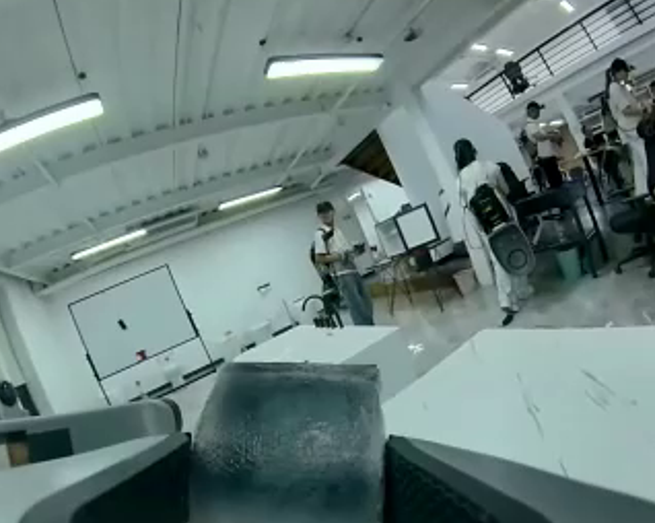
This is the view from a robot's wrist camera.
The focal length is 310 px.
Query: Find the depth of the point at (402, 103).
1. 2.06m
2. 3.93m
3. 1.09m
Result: 2
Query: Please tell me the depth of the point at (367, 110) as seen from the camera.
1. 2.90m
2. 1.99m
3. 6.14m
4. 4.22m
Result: 4
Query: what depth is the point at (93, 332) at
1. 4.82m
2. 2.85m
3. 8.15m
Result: 2
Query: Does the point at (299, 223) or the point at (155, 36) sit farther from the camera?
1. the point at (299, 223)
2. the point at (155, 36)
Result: 1
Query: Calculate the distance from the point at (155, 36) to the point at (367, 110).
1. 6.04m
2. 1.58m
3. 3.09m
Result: 3
